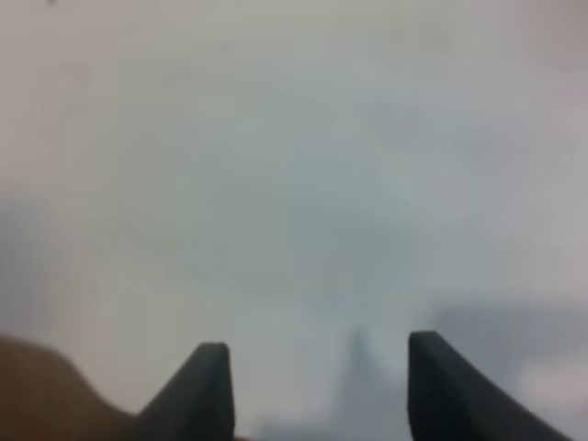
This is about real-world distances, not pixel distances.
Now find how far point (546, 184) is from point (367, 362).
approximately 183mm

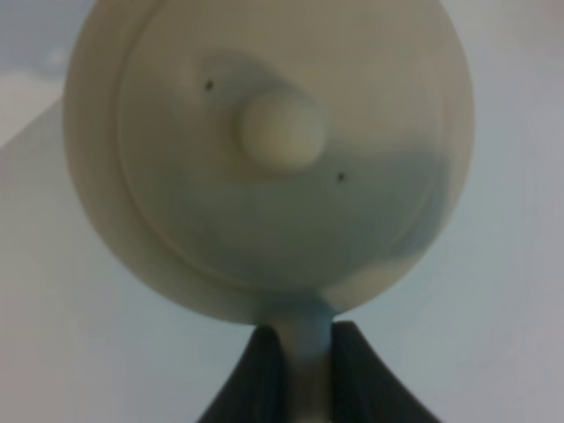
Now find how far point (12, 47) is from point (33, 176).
approximately 91mm

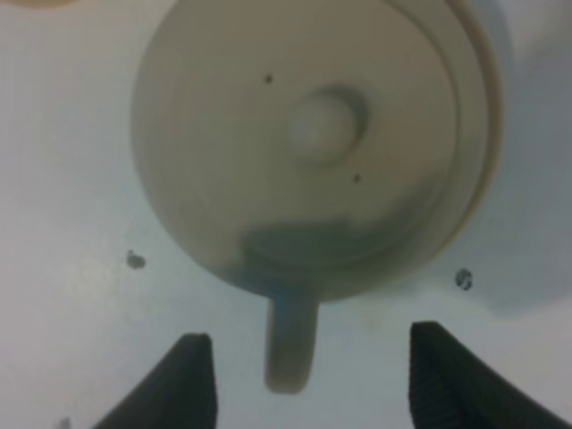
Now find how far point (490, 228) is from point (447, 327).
approximately 38mm

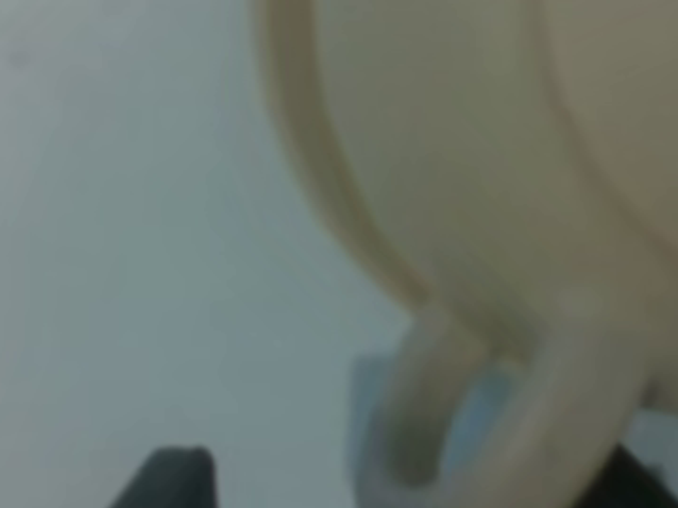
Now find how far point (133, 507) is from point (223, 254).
approximately 66mm

